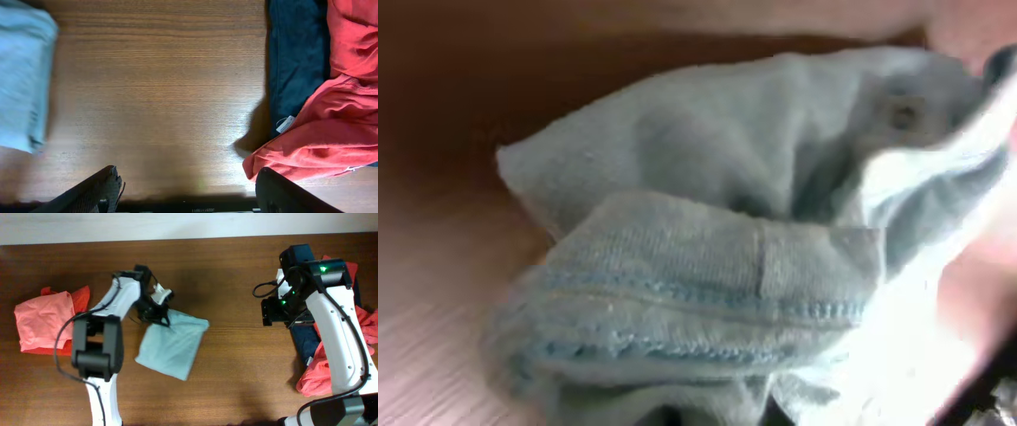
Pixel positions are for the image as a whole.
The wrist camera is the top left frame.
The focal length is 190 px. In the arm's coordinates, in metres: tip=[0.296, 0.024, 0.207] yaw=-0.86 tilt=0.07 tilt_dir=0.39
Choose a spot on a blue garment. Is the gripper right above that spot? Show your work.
Blue garment: at (24, 76)
Where the gripper would land: (185, 78)
Offset right in the image ≈ -0.232 m
Offset up in the image ≈ 0.006 m
Image right, in the arm's axes = (cos(yaw), sin(yaw)) = (cos(-0.86), sin(-0.86)) = (0.652, -0.758)
Image up, in the arm's axes = (-sin(yaw), cos(yaw)) = (0.758, 0.652)
Move = offset right · image right + offset up · image up = -0.232 · (0.652, -0.758) + 0.006 · (0.758, 0.652) = (-0.147, 0.180) m
Goal = tip + move = (0.296, 0.024) + (-0.147, 0.180) = (0.149, 0.204) m
Distance to move = √((-0.147)² + 0.180²) = 0.232 m
Lined up (within 0.02 m)? 0.232 ≥ 0.02, so no
